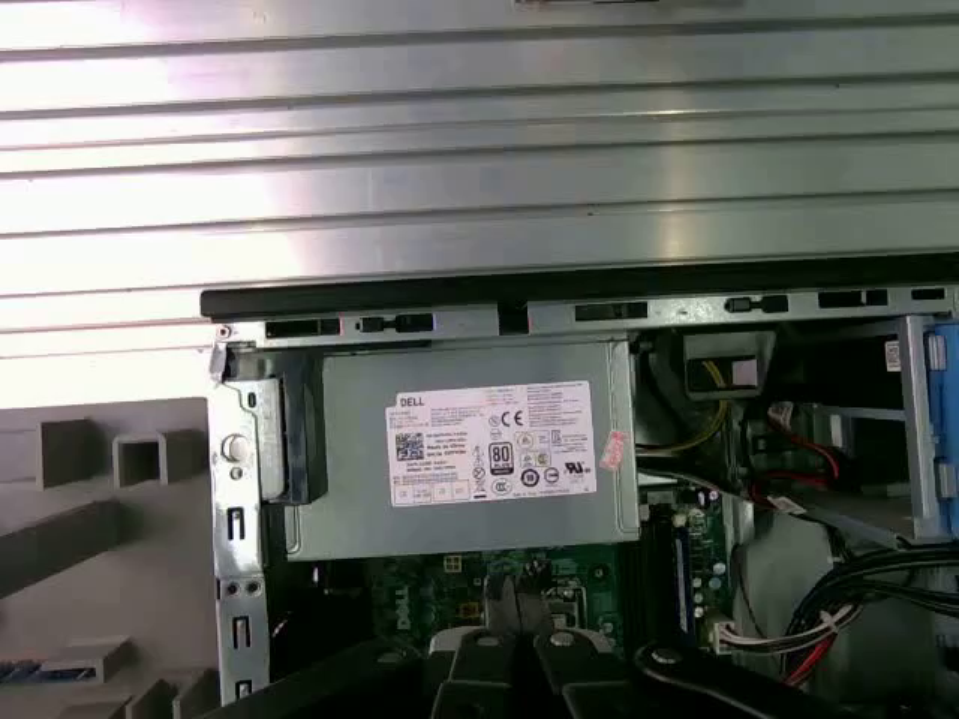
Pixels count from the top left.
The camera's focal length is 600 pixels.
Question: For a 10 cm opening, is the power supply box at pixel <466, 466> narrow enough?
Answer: Yes

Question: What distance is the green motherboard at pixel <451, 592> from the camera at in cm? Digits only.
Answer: 36.1

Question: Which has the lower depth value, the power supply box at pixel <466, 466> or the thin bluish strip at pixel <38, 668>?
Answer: power supply box

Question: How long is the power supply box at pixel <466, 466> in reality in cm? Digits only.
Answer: 11.5

